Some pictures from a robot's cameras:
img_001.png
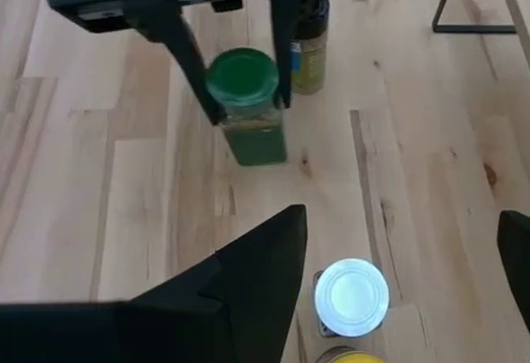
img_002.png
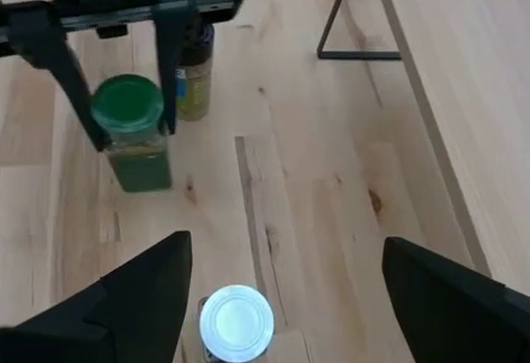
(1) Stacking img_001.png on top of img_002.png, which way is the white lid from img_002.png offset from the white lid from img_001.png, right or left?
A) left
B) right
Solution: A)
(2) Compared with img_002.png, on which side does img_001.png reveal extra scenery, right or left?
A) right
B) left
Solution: B)
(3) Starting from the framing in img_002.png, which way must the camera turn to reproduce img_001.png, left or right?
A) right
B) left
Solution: B)
